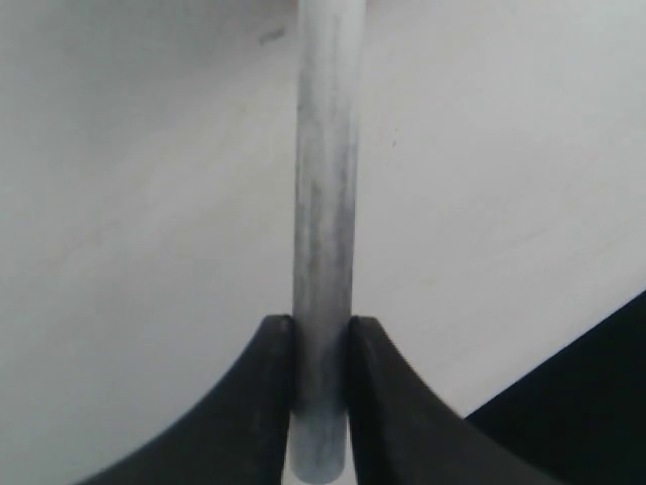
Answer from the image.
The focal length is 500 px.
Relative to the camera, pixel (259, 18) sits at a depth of 22.3 cm.
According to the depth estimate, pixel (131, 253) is 24.0 cm from the camera.
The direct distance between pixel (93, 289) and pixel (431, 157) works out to 17.4 cm.
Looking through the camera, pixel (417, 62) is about 23.0 cm away.
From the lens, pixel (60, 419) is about 25.7 cm away.
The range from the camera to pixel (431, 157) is 23.9 cm.
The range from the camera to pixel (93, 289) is 24.3 cm.
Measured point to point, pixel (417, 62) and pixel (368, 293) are 11.3 cm apart.
